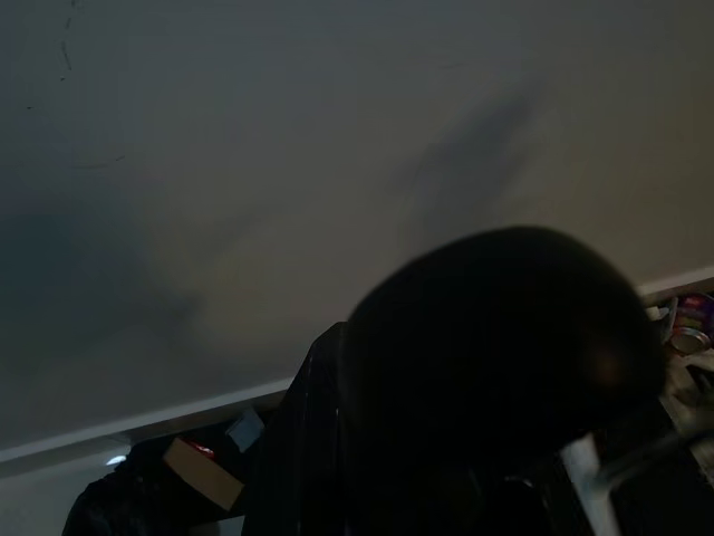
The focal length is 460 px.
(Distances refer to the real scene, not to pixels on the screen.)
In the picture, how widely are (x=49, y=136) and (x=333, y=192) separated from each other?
17.7 centimetres

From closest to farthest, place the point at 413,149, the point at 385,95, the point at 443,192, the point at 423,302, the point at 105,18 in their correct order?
the point at 423,302 → the point at 105,18 → the point at 385,95 → the point at 413,149 → the point at 443,192

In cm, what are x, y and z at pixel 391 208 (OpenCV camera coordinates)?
(2.3, -4.8, 37.2)

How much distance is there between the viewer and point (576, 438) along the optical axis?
0.065m

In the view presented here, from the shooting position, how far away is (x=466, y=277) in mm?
78

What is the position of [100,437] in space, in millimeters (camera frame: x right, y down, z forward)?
(-372, 241, 642)

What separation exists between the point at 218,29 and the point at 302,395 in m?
0.212

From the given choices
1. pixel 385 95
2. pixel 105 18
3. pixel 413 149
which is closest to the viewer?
pixel 105 18

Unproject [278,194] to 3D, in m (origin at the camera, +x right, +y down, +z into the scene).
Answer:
(-0.061, -0.052, 0.329)

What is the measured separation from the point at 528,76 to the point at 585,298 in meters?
0.270

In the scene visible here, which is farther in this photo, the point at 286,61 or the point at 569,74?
the point at 569,74

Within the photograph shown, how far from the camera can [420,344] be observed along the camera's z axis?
7.0 centimetres

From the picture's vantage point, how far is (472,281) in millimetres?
76

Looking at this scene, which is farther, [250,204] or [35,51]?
[250,204]

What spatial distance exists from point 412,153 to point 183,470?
59.4 centimetres

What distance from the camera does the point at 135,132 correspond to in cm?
26.1

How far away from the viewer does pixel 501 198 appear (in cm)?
39.6

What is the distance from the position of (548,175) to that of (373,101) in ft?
0.611

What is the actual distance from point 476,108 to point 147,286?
0.293m

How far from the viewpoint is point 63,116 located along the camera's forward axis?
0.242 meters

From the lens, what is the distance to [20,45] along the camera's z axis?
210mm

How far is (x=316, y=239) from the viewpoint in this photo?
0.381 metres

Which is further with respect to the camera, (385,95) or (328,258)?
(328,258)
